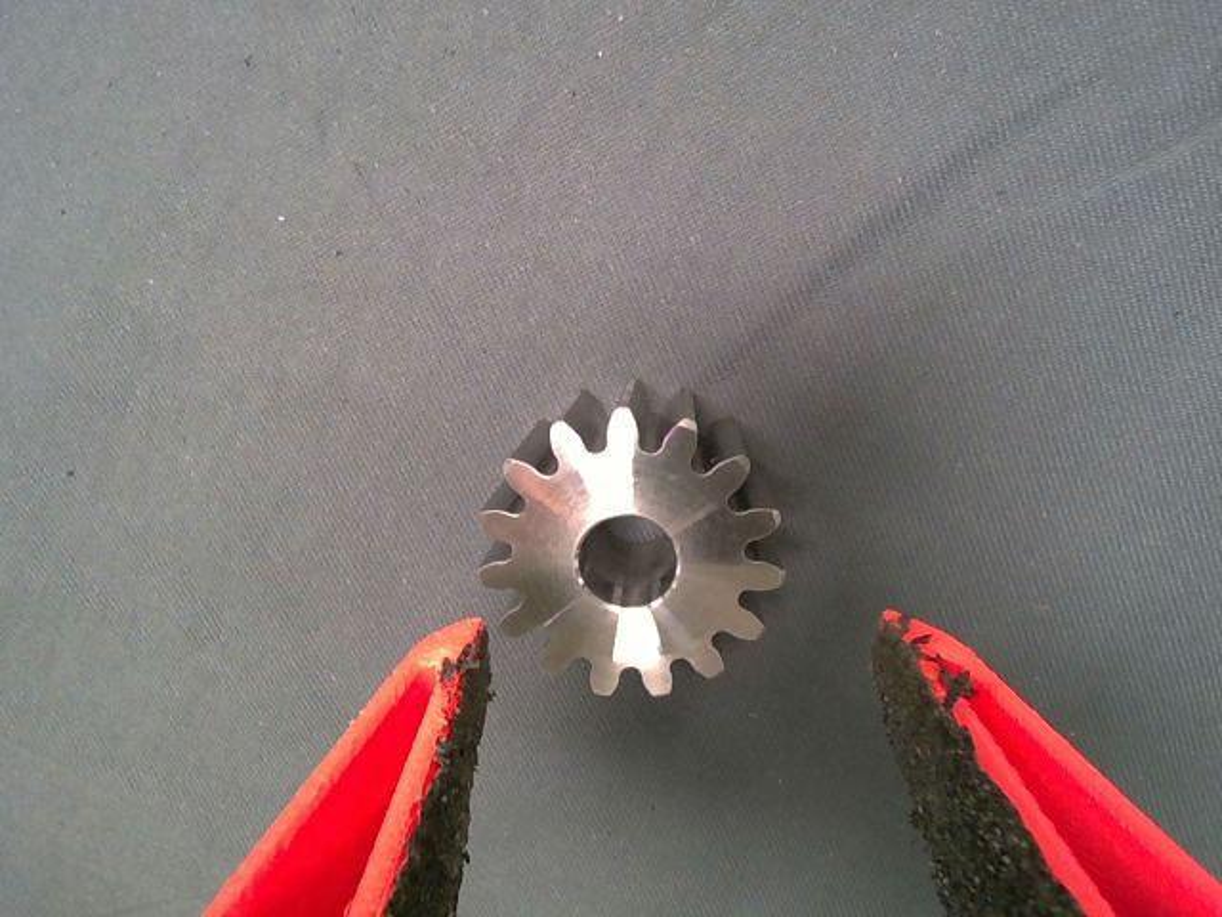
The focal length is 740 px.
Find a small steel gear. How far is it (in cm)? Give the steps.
Location: (646, 583)
Edges: (546, 633), (739, 440)
Span in pixels = √((739 − 546)² + (633 − 440)²) = 273 px
Physical span ≈ 5.0 cm
Distance = focal length × physical span / span in pixels = 740 × 5.0 / 273 = 13.6 cm
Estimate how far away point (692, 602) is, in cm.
12.8
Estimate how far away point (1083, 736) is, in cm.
15.2
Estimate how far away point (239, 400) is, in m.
0.15
